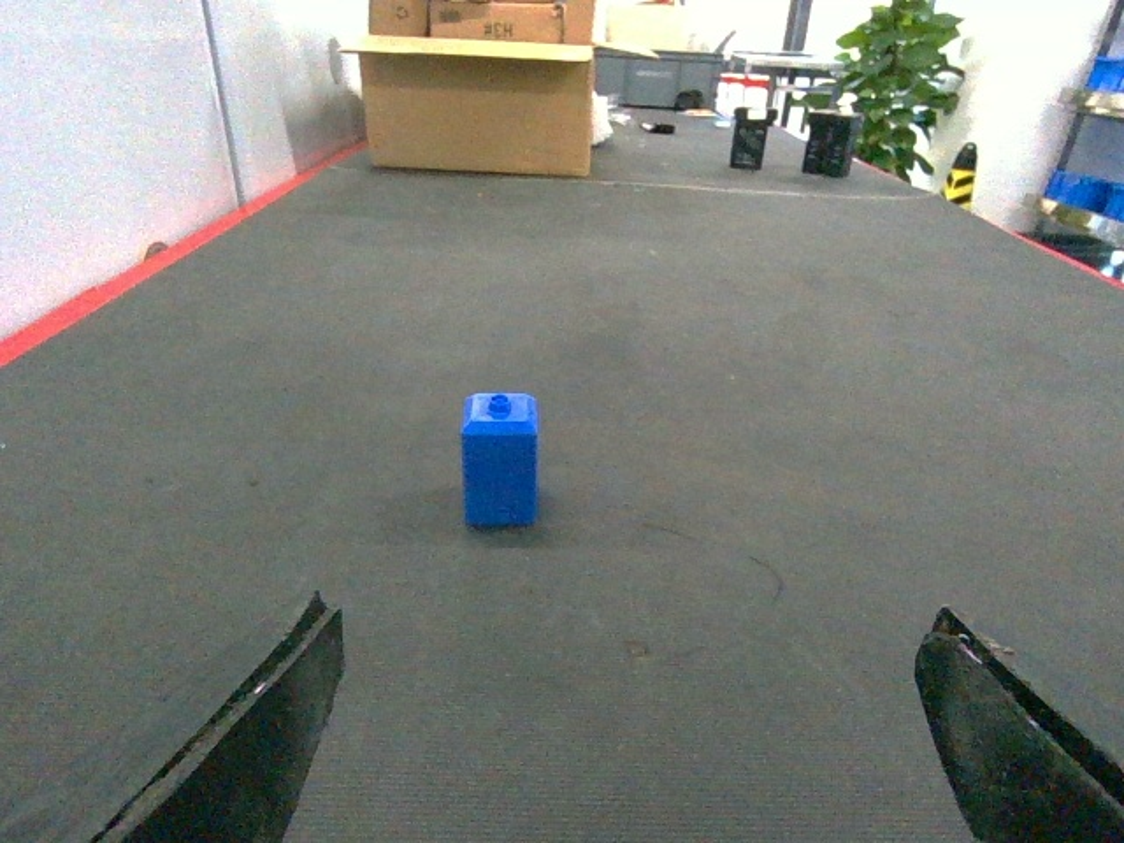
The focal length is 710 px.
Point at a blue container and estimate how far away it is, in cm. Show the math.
Location: (501, 420)
Edges: (499, 394), (499, 525)
Size in pixels = 525 - 394 = 131 px
True size ≈ 8.2 cm
Distance from the camera = focal length * true size / size in pixels = 710 * 8.2 / 131 = 44.4 cm
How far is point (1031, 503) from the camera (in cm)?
49.3
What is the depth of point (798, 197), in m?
1.383
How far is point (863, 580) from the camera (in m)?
0.416
